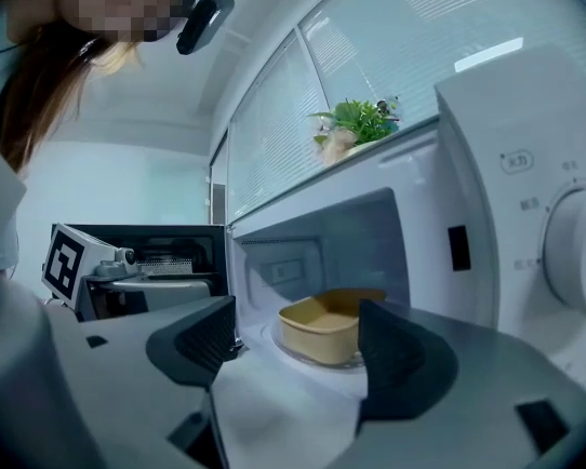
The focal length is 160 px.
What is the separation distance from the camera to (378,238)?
345 millimetres

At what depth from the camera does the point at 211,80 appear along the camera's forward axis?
5.177 feet

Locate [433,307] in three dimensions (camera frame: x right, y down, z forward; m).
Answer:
(0.079, 0.043, 0.073)

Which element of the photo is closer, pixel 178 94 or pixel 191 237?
pixel 191 237

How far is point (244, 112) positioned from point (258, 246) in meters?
1.393

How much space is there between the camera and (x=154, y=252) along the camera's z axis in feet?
0.772

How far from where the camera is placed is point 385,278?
0.338 metres

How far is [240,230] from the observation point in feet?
0.885

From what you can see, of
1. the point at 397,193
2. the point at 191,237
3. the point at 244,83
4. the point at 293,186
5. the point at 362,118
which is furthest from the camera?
the point at 244,83

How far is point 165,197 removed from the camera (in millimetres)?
1696

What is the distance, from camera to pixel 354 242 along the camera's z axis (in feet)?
1.295

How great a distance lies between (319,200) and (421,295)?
0.102 metres

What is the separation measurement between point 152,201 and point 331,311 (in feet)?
7.424

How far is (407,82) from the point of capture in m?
0.264

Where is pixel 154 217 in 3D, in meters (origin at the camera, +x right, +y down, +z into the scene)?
(-1.645, -0.166, 1.586)

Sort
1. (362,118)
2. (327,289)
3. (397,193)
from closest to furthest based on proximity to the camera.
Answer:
(397,193), (362,118), (327,289)

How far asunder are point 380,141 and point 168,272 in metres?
0.350

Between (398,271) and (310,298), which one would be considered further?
(398,271)

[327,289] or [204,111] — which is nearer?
[327,289]

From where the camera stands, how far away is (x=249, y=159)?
1003 millimetres

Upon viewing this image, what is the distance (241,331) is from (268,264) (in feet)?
0.499

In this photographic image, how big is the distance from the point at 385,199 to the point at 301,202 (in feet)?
0.252

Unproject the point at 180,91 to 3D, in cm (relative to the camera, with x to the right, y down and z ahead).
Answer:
(-167.9, -206.2, 158.0)
